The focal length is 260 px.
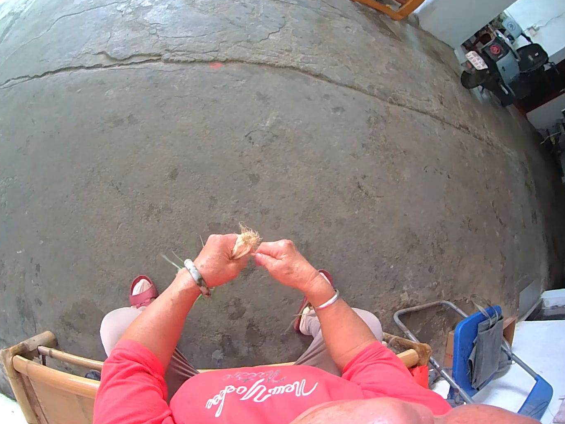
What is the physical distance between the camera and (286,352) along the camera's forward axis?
2.769 feet

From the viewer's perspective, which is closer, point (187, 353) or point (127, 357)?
point (127, 357)

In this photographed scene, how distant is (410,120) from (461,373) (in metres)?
1.33

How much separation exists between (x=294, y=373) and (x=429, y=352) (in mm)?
640

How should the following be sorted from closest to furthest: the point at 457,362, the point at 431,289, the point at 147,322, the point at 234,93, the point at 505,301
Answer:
the point at 147,322 → the point at 457,362 → the point at 234,93 → the point at 431,289 → the point at 505,301

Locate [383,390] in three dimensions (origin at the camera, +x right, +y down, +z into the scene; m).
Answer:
(0.131, 0.240, 0.257)

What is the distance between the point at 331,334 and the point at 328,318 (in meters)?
0.03

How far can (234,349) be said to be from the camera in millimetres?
791

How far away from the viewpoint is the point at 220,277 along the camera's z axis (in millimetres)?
391

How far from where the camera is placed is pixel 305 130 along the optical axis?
1046mm

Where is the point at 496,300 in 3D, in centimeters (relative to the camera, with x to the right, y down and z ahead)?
(159.7, 69.0, 131.4)

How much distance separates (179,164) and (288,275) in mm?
651

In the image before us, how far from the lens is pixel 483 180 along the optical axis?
1.48m

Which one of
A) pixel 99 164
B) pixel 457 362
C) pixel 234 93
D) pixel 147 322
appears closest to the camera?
pixel 147 322

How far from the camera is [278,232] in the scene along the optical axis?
36.27 inches

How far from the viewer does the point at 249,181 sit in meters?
0.93

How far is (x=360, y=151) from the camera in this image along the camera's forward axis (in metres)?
1.12

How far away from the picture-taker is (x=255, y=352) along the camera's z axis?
32.04 inches

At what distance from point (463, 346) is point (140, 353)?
3.104 feet

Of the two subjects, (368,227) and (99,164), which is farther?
(368,227)

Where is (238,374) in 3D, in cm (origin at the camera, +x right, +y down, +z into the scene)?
(-6.2, 22.6, 29.9)

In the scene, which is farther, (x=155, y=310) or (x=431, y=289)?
(x=431, y=289)

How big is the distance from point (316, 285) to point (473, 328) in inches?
29.68
